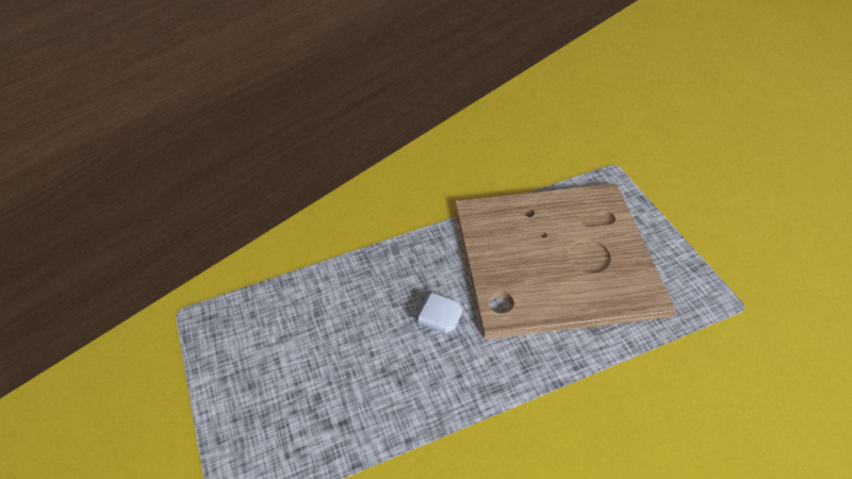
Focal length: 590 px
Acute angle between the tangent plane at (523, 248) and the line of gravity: 90°
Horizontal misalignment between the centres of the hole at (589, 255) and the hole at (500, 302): 10.9 cm
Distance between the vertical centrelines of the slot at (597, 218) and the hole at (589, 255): 5.2 cm
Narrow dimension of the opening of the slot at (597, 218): 1.9 cm
